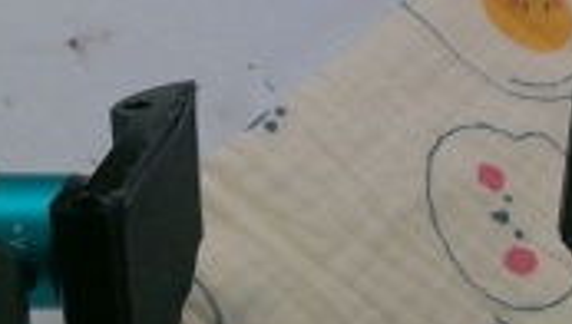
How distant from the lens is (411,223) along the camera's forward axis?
0.191 metres

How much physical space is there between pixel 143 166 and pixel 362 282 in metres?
0.108

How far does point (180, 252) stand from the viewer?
0.300 ft

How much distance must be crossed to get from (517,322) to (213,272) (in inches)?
2.97

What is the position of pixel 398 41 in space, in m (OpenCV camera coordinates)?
(0.037, -0.039, 0.231)

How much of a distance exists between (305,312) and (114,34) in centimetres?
10.6

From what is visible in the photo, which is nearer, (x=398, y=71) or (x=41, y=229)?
(x=41, y=229)

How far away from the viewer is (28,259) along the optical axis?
7.8cm

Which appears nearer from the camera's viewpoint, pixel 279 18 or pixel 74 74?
pixel 74 74

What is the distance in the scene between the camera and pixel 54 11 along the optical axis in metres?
0.224

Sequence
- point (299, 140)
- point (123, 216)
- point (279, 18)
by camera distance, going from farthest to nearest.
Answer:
point (279, 18)
point (299, 140)
point (123, 216)

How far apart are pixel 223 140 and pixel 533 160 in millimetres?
90

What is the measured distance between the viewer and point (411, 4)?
9.51 inches

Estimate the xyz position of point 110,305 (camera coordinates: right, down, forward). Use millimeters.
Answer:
(-18, 14, 75)

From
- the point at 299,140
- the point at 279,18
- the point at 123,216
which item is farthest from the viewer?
the point at 279,18

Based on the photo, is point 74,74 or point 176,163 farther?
point 74,74

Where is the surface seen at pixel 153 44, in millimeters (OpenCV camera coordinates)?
(-41, -36, 220)

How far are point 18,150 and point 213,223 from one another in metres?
0.056

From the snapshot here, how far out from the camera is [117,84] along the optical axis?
0.209 metres

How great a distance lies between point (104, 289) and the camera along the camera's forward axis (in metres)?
0.074

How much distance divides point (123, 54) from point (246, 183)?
5.9cm

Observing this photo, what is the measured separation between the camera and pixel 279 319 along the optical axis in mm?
172

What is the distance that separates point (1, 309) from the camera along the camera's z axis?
0.211ft
